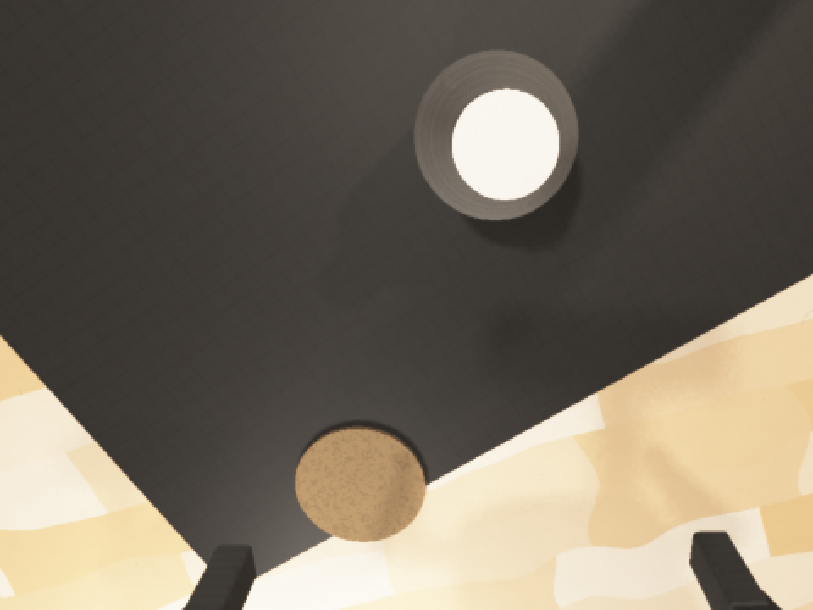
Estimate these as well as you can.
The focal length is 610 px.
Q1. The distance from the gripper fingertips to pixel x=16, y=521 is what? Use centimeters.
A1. 44.6 centimeters

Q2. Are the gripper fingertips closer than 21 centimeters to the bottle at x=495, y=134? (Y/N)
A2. Y

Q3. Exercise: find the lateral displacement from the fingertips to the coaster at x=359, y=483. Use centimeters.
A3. Left 7.3 centimeters

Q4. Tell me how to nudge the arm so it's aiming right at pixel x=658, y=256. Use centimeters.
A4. Right 11.9 centimeters, up 0.5 centimeters

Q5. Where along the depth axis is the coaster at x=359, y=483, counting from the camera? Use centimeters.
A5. 42.2 centimeters

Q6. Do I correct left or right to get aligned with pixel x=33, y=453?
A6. Left

